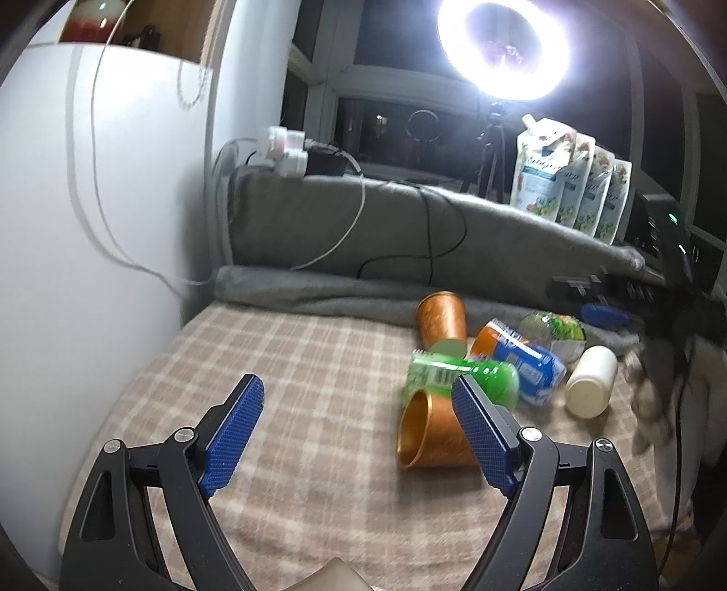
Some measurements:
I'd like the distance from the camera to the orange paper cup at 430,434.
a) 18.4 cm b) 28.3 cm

a

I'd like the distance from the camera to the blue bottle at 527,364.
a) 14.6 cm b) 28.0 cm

b

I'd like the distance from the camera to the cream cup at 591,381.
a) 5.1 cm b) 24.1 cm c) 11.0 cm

b

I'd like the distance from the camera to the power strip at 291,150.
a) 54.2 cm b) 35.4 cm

b

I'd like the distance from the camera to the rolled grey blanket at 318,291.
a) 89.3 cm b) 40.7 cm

b

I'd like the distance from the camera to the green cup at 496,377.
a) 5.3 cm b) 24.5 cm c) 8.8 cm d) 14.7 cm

b

